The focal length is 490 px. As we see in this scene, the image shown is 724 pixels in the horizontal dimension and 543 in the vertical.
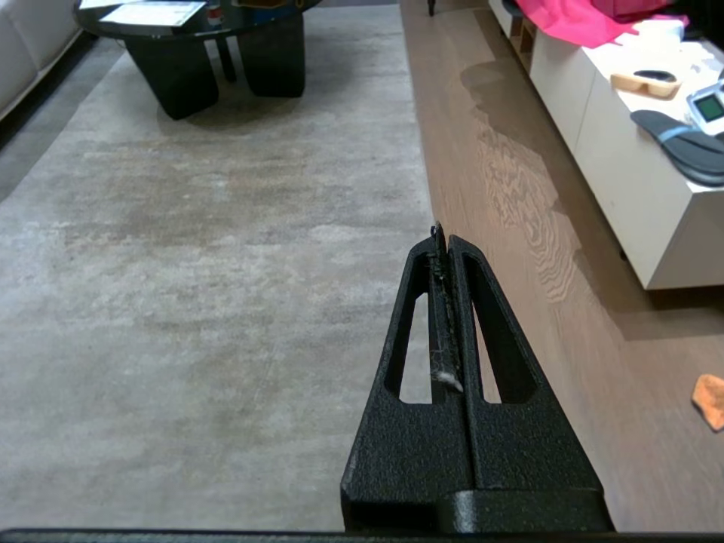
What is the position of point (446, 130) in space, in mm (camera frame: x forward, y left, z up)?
(1880, -327, 546)

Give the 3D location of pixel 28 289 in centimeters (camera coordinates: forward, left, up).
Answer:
(144.1, 92.7, -5.2)

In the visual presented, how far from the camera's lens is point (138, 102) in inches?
85.70

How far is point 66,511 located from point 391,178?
4.089ft

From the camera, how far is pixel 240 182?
5.650 ft

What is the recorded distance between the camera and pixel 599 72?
127.7 cm

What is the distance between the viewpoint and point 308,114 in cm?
201.3

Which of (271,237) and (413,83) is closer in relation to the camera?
(271,237)

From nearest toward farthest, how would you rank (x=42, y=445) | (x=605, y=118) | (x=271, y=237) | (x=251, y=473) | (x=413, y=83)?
1. (x=251, y=473)
2. (x=42, y=445)
3. (x=605, y=118)
4. (x=271, y=237)
5. (x=413, y=83)

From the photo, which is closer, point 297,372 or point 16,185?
point 297,372

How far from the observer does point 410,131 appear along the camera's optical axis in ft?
6.162

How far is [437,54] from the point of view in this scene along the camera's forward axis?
2.359 metres

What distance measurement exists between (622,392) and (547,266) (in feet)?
1.361

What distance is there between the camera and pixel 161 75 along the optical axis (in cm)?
188.9

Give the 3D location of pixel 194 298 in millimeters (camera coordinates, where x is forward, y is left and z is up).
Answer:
(1372, 452, -73)

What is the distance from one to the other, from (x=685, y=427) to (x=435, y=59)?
1920 mm

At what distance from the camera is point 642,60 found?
4.105 feet

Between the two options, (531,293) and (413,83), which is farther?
(413,83)

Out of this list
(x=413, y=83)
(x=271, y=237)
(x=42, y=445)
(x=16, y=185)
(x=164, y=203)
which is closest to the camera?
(x=42, y=445)

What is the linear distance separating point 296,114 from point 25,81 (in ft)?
3.510

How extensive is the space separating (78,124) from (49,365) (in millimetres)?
1218

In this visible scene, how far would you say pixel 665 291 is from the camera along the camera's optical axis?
125.0 centimetres

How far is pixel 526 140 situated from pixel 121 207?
143.4 cm
